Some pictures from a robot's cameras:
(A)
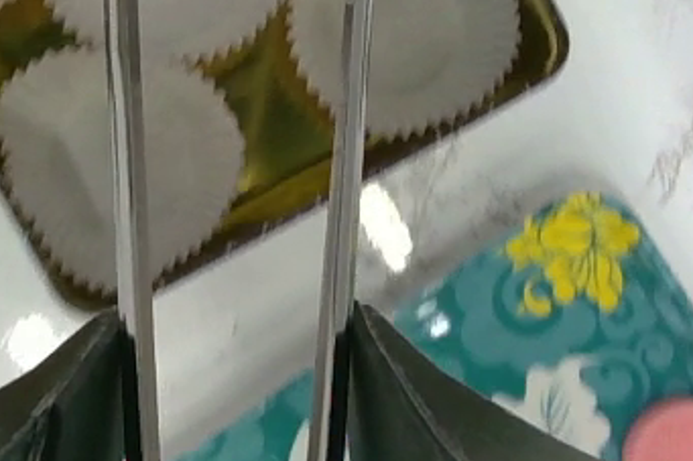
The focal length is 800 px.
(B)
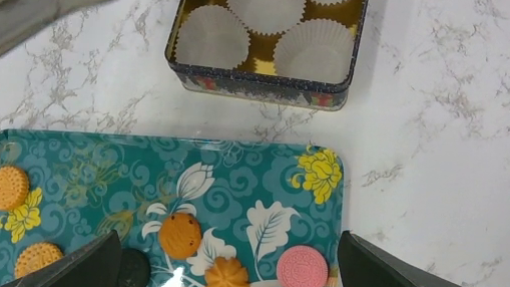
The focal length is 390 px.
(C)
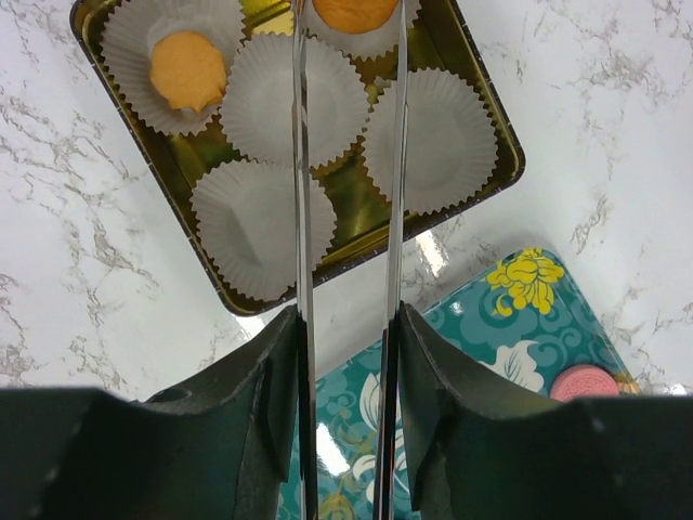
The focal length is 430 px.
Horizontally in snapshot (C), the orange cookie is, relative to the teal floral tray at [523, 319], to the left.
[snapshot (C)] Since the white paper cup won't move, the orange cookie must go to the right in the image to meet it.
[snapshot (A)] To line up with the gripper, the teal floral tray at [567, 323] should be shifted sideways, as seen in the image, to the left.
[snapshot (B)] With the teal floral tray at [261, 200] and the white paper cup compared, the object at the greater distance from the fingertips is the white paper cup.
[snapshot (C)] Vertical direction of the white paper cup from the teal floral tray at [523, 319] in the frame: up
